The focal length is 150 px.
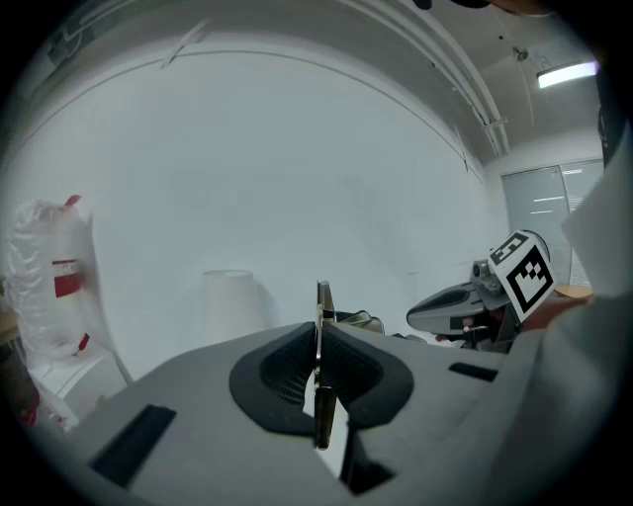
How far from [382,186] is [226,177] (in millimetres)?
592

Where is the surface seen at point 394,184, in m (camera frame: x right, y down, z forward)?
(0.361, -0.306, 0.611)

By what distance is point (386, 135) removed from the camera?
602 millimetres

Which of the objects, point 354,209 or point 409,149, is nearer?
point 354,209

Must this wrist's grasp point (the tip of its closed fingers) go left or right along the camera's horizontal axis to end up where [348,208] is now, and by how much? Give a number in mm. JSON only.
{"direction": "right", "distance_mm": 110}

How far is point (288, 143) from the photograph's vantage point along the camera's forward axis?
1.435ft

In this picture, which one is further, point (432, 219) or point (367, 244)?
point (432, 219)

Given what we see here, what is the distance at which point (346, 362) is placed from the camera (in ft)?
0.247

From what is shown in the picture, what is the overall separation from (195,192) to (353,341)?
0.507 metres

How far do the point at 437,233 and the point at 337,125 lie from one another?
806 mm

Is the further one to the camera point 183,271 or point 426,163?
point 426,163

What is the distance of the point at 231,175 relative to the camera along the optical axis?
0.381 m

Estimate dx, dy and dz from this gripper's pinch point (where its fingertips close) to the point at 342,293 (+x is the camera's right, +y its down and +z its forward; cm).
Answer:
(8.8, 10.1, 41.0)

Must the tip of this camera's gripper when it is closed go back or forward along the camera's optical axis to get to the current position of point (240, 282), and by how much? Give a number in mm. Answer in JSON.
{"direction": "forward", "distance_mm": 173}

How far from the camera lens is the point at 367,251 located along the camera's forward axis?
55.6cm

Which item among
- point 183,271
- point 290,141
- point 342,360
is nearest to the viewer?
point 342,360

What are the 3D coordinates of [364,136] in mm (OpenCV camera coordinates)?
(215, -505, 551)

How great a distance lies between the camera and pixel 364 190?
0.548 meters

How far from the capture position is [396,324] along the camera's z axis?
2.036 ft

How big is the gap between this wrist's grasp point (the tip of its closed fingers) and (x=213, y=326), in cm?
26.8

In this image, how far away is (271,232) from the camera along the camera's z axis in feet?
1.410

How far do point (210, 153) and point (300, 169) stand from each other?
0.957 feet

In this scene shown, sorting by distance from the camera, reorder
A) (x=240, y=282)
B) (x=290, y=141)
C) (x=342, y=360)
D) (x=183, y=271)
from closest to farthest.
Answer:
(x=342, y=360) < (x=240, y=282) < (x=183, y=271) < (x=290, y=141)

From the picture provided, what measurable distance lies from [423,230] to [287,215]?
0.710 m

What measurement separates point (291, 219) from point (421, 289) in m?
0.747

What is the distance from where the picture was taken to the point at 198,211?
0.351m

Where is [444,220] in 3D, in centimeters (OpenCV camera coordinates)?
(84.4, -19.3, 79.2)
